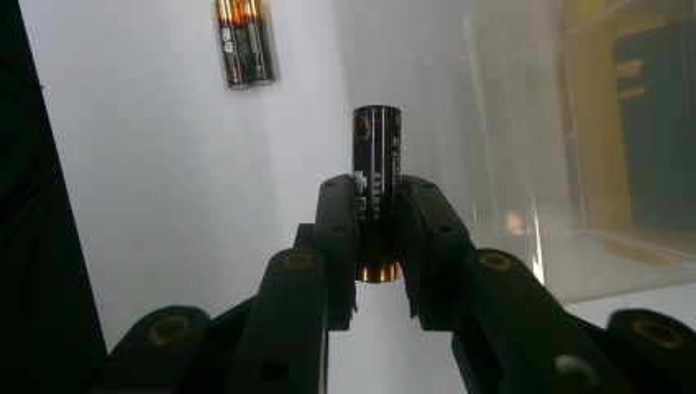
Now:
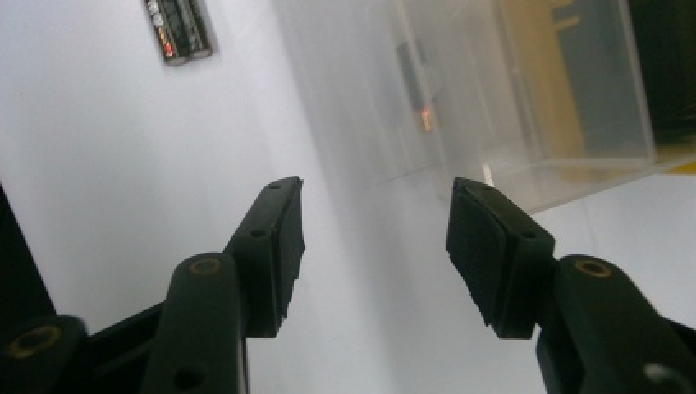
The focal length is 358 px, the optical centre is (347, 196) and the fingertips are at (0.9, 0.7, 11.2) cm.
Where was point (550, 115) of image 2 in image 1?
[601, 185]
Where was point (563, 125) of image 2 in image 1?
[614, 197]
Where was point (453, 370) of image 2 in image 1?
out of view
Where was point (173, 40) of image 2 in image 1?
[239, 67]
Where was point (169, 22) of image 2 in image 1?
[239, 49]
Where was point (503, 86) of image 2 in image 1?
[556, 146]
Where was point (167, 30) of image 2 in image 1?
[235, 57]
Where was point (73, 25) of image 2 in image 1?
[149, 43]
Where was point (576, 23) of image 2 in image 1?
[642, 94]
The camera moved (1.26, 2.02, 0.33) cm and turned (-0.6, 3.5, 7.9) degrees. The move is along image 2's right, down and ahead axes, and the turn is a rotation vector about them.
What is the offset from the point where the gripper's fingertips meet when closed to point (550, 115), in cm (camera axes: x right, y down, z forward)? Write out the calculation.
In image 1: (601, 185)
Lens distortion: small
With the camera's turn undone = (601, 185) rotated by (0.6, -3.5, -7.9) degrees = (566, 150)
Parallax in y = 150 - 115 = 35 px
Pixels from centre = 150 - 196 = -46 px
Depth = (focal length * move down - pixels from centre * move ahead) / parallax = (358 * 2.02 - (-46) * 0.33) / 35 = (723.16 - (-15.18)) / 35 = 738.34 / 35 = 21.1 cm
Right of the camera = (x - centre x) * depth / focal length = (550 - 347) * 21.1 / 358 = 12.0 cm
Down from the camera = (y - centre y) * depth / focal length = (115 - 196) * 21.1 / 358 = -4.8 cm
Offset = (right, down, depth) - fingertips = (12.0, -4.8, 21.1) - (0.9, 0.7, 11.2) = (11.1, -5.5, 9.9) cm
Between the fingers? no
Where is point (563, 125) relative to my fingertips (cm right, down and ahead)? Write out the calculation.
In image 1: (614, 197)
Lens distortion: small
With the camera's turn undone = (614, 197) rotated by (0.6, -3.5, -7.9) degrees = (579, 160)
Parallax in y = 160 - 125 = 35 px
Pixels from centre = 160 - 196 = -36 px
Depth = (focal length * move down - pixels from centre * move ahead) / parallax = (358 * 2.02 - (-36) * 0.33) / 35 = (723.16 - (-11.88)) / 35 = 735.04 / 35 = 21.0 cm
Right of the camera = (x - centre x) * depth / focal length = (563 - 347) * 21.0 / 358 = 12.7 cm
Down from the camera = (y - centre y) * depth / focal length = (125 - 196) * 21.0 / 358 = -4.2 cm
Offset = (right, down, depth) - fingertips = (12.7, -4.2, 21.0) - (0.9, 0.7, 11.2) = (11.8, -4.9, 9.8) cm
Between the fingers? no
